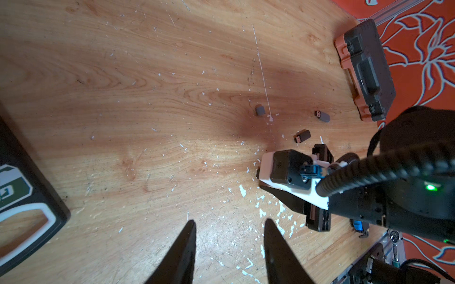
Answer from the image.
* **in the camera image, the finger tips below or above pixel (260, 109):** below
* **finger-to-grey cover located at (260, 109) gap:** 23.0 centimeters
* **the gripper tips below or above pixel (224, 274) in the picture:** above
